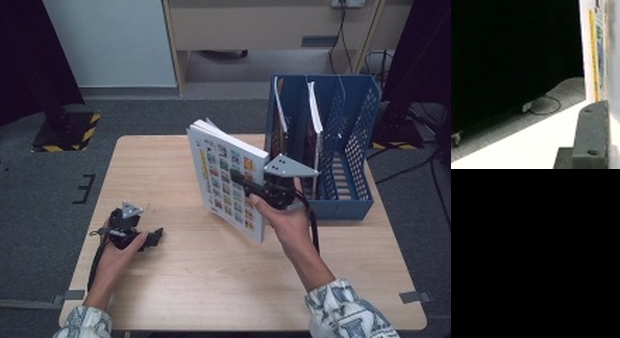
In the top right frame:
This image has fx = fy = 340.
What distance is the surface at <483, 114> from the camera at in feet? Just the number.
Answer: 5.3
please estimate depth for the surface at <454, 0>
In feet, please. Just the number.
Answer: 4.4
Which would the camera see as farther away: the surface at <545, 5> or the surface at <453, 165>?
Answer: surface at <545, 5>
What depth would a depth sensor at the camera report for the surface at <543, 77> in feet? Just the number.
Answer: 5.6
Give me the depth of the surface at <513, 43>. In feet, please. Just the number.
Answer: 5.1
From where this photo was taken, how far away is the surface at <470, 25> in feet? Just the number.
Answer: 4.6
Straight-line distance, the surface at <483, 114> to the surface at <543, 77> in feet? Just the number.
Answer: 1.1
